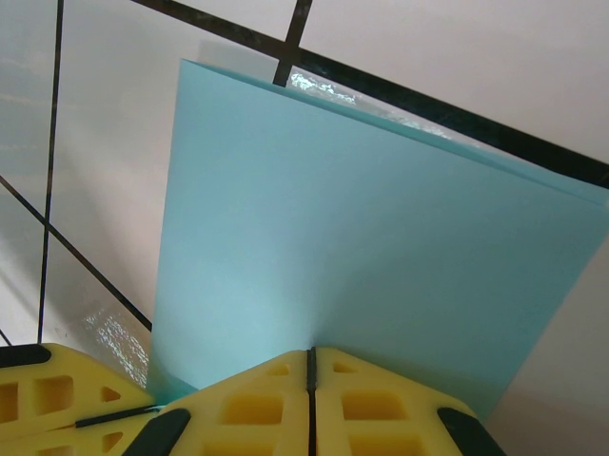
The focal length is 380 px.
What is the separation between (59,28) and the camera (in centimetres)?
13.2

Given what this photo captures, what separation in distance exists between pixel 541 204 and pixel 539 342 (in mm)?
25

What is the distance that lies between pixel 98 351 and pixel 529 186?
170mm

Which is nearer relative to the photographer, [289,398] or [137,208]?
[289,398]

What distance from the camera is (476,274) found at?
71mm

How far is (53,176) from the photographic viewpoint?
15.4 centimetres

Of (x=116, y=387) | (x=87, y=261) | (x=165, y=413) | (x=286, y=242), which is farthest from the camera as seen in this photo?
(x=87, y=261)

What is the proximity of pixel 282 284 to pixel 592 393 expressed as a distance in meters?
0.066

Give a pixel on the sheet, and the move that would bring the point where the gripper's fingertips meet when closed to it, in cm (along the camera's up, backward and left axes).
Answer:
(362, 237), offset (3.3, 1.0, -1.1)

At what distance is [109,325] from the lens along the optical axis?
151mm

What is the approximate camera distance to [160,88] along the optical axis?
109mm

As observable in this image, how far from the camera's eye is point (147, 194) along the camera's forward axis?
122 millimetres

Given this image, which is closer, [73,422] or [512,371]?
[512,371]

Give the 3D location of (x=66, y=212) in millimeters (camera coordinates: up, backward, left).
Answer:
(8, -153, 98)

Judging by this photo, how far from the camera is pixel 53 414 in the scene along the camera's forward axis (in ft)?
0.351

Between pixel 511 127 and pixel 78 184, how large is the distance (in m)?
0.147

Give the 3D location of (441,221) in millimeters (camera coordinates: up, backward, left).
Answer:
(2, -73, -27)

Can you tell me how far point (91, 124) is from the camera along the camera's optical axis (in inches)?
5.19
